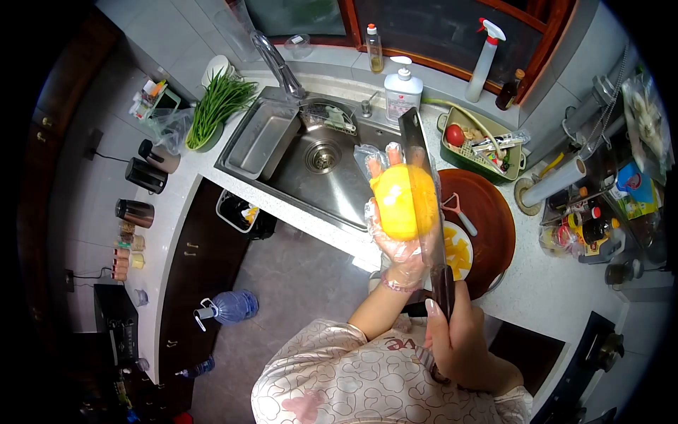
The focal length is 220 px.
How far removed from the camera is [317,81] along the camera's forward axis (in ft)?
2.588

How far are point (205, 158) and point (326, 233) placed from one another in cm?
70.9

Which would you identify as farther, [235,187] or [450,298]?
[235,187]

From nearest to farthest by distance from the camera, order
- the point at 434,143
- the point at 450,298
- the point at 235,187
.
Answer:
the point at 450,298
the point at 434,143
the point at 235,187

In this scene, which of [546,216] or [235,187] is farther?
[235,187]

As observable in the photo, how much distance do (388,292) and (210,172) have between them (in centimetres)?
90.1

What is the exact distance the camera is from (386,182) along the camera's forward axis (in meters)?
0.256

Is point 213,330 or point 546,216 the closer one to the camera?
point 546,216

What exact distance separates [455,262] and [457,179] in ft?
0.829

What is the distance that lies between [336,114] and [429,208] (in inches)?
28.70

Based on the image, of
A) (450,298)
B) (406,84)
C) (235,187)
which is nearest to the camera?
(450,298)

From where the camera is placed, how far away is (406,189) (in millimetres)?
248

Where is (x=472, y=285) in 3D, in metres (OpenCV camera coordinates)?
(0.358, 0.195, 0.538)

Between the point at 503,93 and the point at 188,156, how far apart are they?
4.556ft

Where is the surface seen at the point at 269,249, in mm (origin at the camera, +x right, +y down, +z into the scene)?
(-600, 236, 1540)

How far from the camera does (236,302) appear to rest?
1260 mm

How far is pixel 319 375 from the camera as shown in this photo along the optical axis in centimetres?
20.1

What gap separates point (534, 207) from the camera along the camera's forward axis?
0.570 metres

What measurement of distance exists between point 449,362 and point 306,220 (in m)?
0.606

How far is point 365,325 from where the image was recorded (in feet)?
1.177

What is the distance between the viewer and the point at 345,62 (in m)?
0.670

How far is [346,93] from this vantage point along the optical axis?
785 mm

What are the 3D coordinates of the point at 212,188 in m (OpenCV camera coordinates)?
(-0.734, -0.157, 0.982)
